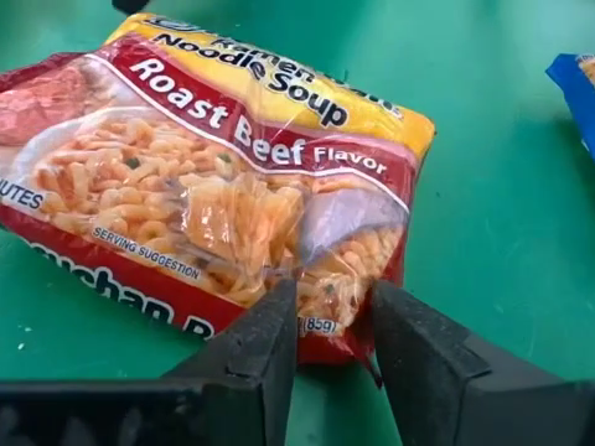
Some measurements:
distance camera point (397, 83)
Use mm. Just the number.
208

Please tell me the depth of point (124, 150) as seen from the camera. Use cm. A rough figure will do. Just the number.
10

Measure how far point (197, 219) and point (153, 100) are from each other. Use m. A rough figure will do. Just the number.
0.04

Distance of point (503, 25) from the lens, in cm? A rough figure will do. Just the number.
28

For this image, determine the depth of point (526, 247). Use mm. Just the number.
149

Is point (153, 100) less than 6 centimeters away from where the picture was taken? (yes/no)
no

